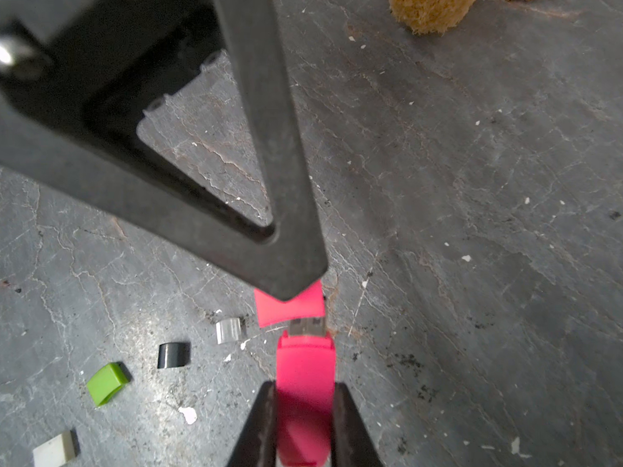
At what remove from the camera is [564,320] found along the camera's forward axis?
198 millimetres

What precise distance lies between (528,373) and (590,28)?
311mm

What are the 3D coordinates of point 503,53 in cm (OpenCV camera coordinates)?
(17.9, -15.7, 26.6)

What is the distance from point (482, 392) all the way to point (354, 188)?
6.20 inches

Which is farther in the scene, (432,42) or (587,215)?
(432,42)

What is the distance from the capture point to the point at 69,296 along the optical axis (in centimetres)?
20.1

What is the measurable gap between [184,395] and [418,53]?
0.326 meters

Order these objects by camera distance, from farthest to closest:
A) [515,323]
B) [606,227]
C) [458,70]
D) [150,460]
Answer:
[458,70] → [606,227] → [515,323] → [150,460]

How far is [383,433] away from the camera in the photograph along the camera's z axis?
17.7cm

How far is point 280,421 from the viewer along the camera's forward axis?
0.086 m

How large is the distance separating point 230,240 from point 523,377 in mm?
220

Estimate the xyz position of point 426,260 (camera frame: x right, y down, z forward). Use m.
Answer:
(0.085, 0.019, 0.209)

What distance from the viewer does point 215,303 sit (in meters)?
0.200

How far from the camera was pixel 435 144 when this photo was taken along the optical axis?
0.780 ft

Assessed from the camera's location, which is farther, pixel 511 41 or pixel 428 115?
pixel 511 41

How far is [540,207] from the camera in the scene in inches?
8.74

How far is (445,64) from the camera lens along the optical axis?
0.859 ft

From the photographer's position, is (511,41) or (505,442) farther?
(511,41)

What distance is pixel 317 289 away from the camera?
0.072 m

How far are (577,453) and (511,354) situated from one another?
6.0 centimetres

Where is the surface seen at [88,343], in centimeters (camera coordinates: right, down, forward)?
(-15.5, 7.1, 19.2)

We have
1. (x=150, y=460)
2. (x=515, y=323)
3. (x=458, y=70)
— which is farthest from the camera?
(x=458, y=70)

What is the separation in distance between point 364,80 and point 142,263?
0.770 feet
